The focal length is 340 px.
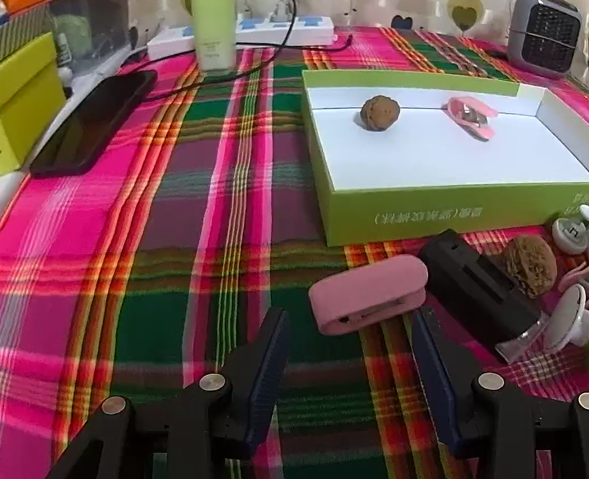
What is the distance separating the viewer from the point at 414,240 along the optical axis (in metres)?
0.170

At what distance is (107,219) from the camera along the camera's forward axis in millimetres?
192

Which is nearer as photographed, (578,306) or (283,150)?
(578,306)

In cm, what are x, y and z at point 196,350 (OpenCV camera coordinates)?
(-4.3, 4.7, 13.7)

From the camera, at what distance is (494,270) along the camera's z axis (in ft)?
0.429

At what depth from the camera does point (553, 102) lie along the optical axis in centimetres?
23.8

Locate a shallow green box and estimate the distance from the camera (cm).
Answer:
(461, 212), 15.8 cm

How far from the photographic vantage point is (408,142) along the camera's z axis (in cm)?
23.0

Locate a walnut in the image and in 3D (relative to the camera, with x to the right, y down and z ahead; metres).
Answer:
[379, 113], at (0.058, -0.089, 0.225)

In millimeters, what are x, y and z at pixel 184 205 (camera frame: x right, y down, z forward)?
(-66, -19, 196)

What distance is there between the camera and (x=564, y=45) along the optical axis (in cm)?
32.1

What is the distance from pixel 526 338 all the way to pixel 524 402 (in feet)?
0.216

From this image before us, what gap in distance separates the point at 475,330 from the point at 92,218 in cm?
22.4

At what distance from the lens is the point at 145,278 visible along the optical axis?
16.3cm

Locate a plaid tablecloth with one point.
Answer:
(194, 240)

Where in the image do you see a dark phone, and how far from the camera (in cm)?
(91, 123), 25.9 cm

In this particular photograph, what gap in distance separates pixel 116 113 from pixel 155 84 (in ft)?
0.283

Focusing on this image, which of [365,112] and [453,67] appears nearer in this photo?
[365,112]

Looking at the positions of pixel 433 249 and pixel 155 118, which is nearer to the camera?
pixel 433 249

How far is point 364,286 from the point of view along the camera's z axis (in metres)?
0.130

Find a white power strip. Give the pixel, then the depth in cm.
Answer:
(261, 31), 37.8 cm

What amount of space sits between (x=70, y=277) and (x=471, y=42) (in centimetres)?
62.9

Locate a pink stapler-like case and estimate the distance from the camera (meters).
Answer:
[369,293], 0.128 meters
